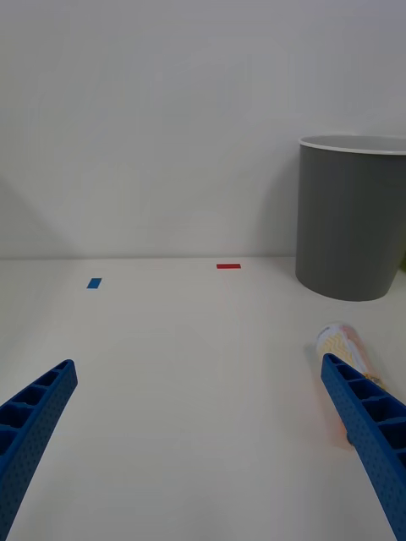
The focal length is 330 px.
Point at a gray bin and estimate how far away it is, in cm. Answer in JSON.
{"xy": [351, 218], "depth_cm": 46.2}
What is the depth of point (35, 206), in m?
0.622
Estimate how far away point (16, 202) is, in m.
0.618
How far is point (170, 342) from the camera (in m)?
0.442
